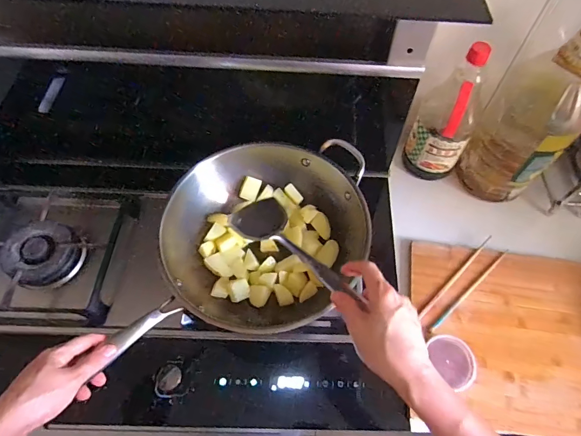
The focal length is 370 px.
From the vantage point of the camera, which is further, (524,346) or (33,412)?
(524,346)

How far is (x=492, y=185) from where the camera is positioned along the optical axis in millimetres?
718

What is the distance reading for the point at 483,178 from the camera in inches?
28.39

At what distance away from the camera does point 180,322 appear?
66.7cm

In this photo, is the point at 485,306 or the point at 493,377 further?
the point at 485,306

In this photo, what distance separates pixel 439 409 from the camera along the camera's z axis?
32.3 cm

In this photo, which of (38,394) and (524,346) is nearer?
(38,394)

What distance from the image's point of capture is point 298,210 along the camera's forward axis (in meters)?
0.68

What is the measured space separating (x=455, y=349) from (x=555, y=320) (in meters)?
0.21

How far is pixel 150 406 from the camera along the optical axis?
604 millimetres

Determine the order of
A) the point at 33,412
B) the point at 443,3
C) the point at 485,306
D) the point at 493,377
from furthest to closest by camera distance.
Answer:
the point at 485,306 → the point at 493,377 → the point at 443,3 → the point at 33,412

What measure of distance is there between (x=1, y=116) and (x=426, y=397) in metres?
1.00

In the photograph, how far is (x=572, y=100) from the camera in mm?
528

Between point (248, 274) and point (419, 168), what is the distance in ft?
1.32

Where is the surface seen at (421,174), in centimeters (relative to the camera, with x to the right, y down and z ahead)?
(27.8, -9.2, 76.9)

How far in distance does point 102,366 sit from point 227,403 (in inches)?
8.43

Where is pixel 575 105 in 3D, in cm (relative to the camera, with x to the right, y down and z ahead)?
(43.2, -17.0, 53.4)

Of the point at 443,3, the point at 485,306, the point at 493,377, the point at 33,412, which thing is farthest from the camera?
the point at 485,306

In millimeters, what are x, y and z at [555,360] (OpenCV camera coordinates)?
(442, 237, 590)

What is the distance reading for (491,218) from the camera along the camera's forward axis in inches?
31.44

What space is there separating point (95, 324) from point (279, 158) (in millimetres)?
437

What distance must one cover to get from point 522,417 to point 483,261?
0.849 feet

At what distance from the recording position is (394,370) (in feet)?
1.15
